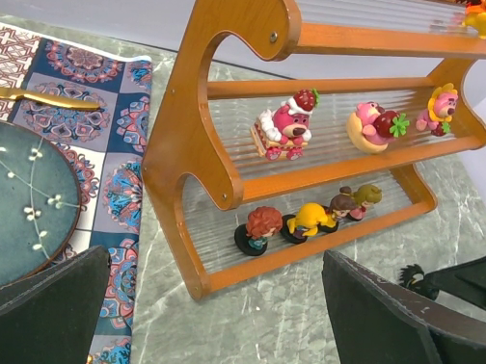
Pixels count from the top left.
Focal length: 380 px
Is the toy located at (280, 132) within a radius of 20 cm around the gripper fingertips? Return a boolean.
False

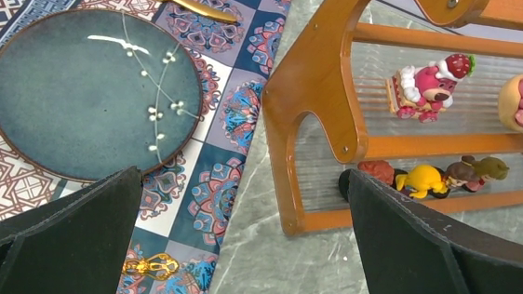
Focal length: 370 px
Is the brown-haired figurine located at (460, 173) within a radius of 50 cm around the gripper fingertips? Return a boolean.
True

